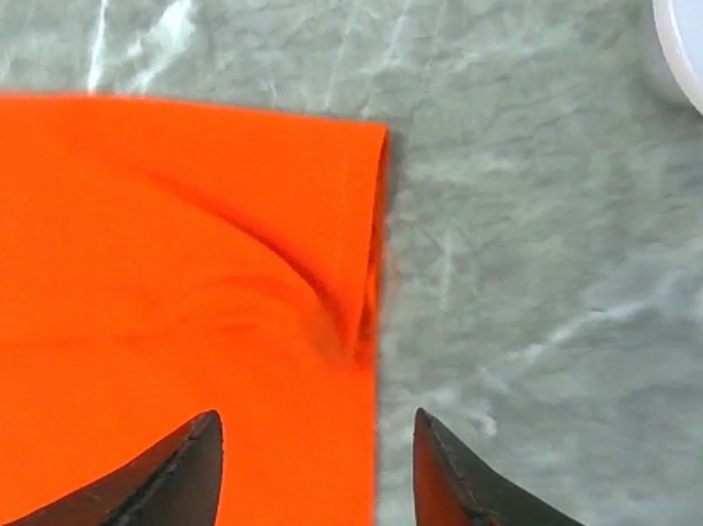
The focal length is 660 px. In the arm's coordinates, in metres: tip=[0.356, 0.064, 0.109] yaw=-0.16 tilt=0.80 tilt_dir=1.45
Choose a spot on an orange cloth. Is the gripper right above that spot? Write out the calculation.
Orange cloth: pixel (31, 280)
Going straight down, the gripper lands at: (340, 378)
Gap right in the picture ≈ -0.115 m
Gap up in the picture ≈ 0.037 m
Picture right, in the arm's axes = (cos(yaw), sin(yaw)) = (cos(-0.16), sin(-0.16)) = (0.987, -0.159)
Picture up, in the arm's axes = (-sin(yaw), cos(yaw)) = (0.159, 0.987)
Move = gap right × picture right + gap up × picture up = -0.115 × (0.987, -0.159) + 0.037 × (0.159, 0.987) = (-0.108, 0.055) m
New position = tip + move = (0.356, 0.064) + (-0.108, 0.055) = (0.248, 0.119) m
Length of the move = √((-0.108)² + 0.055²) = 0.121 m
Lined up (within 0.02 m)? 0.121 ≥ 0.02, so no
